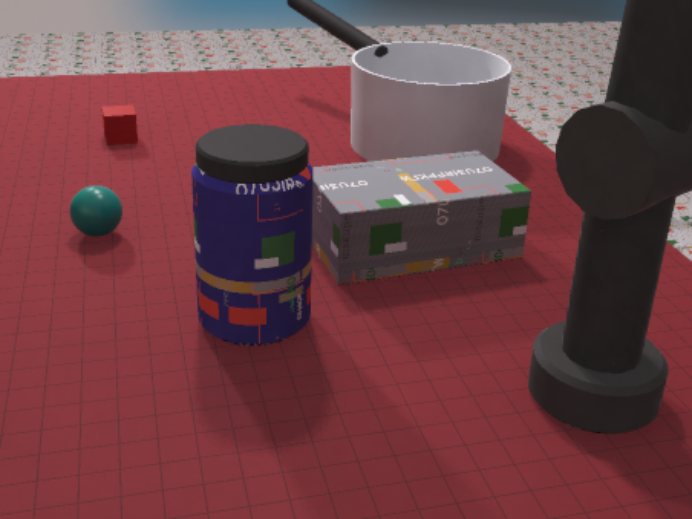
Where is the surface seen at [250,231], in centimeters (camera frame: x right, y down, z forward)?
(-6.1, -1.8, 56.0)

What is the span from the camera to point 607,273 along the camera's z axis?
19.85 inches

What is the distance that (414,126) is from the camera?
0.87 m

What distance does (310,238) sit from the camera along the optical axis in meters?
0.60

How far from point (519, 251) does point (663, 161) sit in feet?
0.94

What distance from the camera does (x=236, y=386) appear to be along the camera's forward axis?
0.57m

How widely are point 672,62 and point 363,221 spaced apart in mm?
282

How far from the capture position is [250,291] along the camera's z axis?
1.906 feet

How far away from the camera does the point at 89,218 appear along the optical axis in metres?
0.72

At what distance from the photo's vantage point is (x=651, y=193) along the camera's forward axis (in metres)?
0.46

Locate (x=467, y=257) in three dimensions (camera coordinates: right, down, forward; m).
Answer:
(0.100, -0.001, 0.717)

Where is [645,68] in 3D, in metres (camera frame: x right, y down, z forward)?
(0.155, -0.099, 0.446)

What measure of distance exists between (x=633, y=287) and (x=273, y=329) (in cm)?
23.7

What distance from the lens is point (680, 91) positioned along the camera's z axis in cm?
44.8

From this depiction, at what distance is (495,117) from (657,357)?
1.340 feet

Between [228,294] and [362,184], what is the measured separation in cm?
17.4

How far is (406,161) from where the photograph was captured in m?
0.76
